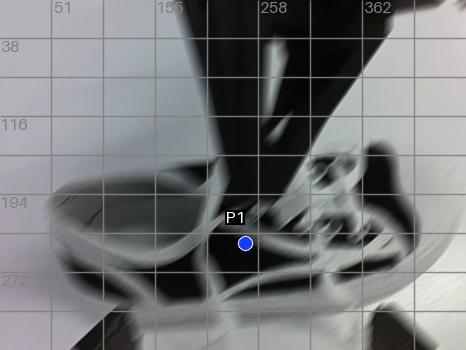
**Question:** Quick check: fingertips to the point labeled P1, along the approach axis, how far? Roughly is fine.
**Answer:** 74 millimetres

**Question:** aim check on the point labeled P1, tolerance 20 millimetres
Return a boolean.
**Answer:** False

